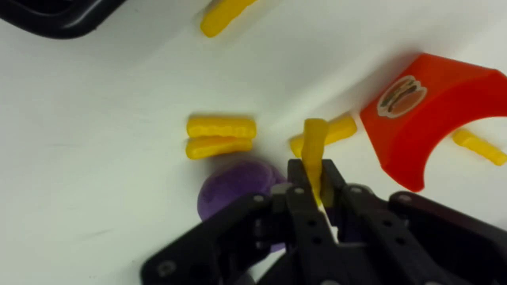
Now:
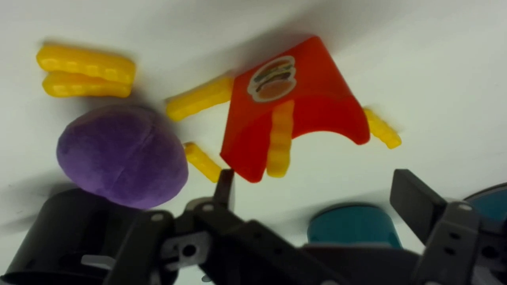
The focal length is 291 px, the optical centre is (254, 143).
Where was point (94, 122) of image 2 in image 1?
[230, 171]
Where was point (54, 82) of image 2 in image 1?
[195, 146]
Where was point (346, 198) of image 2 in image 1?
hidden
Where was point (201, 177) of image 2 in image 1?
hidden
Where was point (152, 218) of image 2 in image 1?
on the gripper
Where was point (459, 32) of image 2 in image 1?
out of view
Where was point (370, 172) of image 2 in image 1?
[480, 200]
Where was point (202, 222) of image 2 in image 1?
on the gripper
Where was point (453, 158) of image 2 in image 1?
out of view
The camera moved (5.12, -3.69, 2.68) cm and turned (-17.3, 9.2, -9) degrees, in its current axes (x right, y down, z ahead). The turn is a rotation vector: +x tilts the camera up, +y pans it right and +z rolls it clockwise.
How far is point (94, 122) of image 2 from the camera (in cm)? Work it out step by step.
In image 1: (230, 171)
Lens distortion: small
With the camera's turn undone = (230, 171) rotated by (17.3, -9.2, 9) degrees = (184, 74)
Parallax in x = 184 - 94 = 90 px
Pixels from centre = 184 - 254 = -70 px
Depth = (focal length * move right - pixels from centre * move ahead) / parallax = (291 * 5.12 - (-70) * 2.68) / 90 = (1489.92 - (-187.6)) / 90 = 1677.52 / 90 = 18.6 cm
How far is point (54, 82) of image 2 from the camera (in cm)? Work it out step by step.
In image 1: (195, 146)
Lens distortion: small
With the camera's turn undone = (195, 146) rotated by (17.3, -9.2, 9) degrees = (147, 39)
Parallax in x = 147 - 54 = 93 px
Pixels from centre = 147 - 254 = -107 px
Depth = (focal length * move right - pixels from centre * move ahead) / parallax = (291 * 5.12 - (-107) * 2.68) / 93 = (1489.92 - (-286.76)) / 93 = 1776.68 / 93 = 19.1 cm
